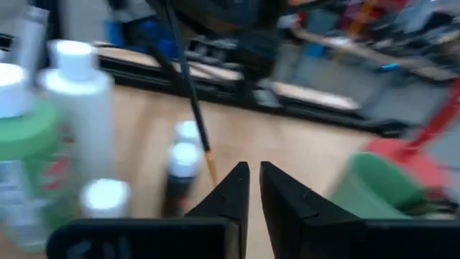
Please report the distance between the lens and the green cup at (369, 180). (Unit: cm) Digits only. 25.4
How far to the side of the end effector does the green cup at (369, 180) lie? (Unit: cm) 14.1 right
Which way, up or down in the wrist camera picture, should the jaws move so they point straight at the green cup at (369, 180)? down
